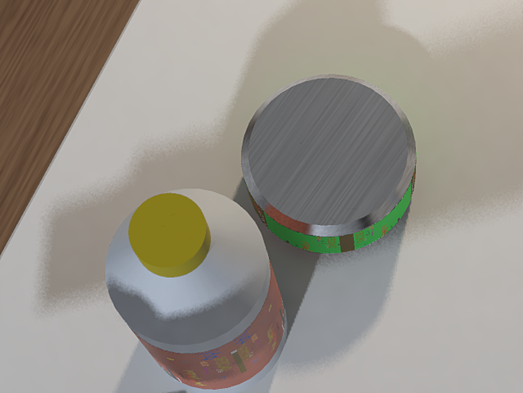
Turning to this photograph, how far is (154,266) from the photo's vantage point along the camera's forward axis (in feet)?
1.532

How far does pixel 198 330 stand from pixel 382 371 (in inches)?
5.10

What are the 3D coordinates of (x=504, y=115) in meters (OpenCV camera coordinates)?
(0.124, -0.041, 0.632)

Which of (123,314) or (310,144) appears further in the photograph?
(310,144)

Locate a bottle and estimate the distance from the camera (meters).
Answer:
(198, 290), 0.487 meters

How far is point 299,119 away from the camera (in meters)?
0.604

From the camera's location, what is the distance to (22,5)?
1.648 metres

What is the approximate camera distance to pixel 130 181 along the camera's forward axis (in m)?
0.640

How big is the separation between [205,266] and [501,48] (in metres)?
0.241

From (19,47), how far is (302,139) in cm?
109.3

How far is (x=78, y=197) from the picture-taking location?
2.098 feet

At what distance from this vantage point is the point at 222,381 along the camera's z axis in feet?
1.860

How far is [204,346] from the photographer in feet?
1.663

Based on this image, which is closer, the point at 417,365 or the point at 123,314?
the point at 123,314

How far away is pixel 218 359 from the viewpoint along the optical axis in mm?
531

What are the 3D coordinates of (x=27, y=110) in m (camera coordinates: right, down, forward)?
(-0.301, -0.111, 1.593)

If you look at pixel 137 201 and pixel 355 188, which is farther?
pixel 137 201

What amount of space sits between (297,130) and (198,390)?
0.134 meters
